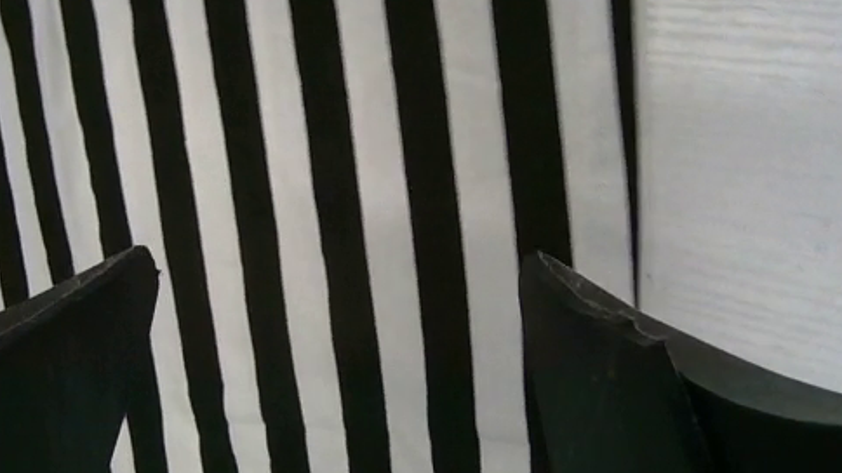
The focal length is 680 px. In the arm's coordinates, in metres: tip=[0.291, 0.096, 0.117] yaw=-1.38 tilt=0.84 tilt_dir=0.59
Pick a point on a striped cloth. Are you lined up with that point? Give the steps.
Striped cloth: at (218, 16)
Spot straight below the gripper: (464, 203)
Offset right in the image ≈ -0.103 m
Offset up in the image ≈ 0.069 m
Image right, in the arm's axes = (cos(yaw), sin(yaw)) = (cos(-1.38), sin(-1.38)) = (0.190, -0.982)
Image up, in the arm's axes = (-sin(yaw), cos(yaw)) = (0.982, 0.190)
Move = offset right × image right + offset up × image up = -0.103 × (0.190, -0.982) + 0.069 × (0.982, 0.190) = (0.048, 0.114) m
Target = tip + move = (0.291, 0.096) + (0.048, 0.114) = (0.339, 0.210) m
Distance to move = √(0.048² + 0.114²) = 0.124 m
Lined up (within 0.02 m)? 0.124 ≥ 0.02, so no
